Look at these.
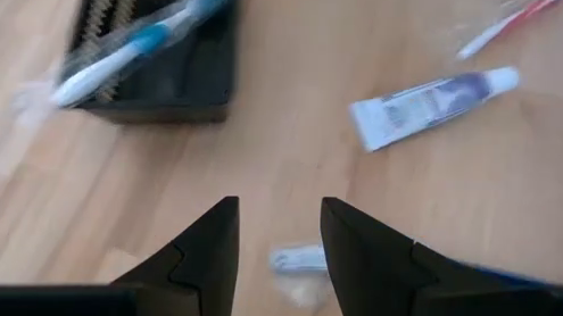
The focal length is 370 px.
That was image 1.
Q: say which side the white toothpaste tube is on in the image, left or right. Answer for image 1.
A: Right
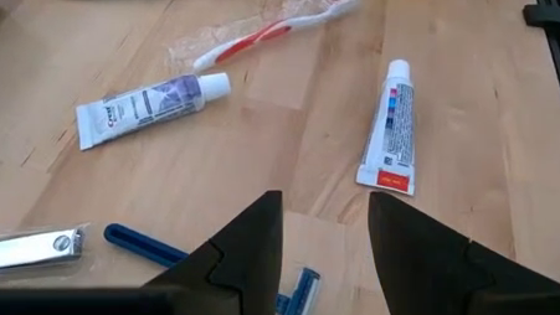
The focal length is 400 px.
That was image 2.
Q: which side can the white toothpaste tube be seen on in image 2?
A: Left
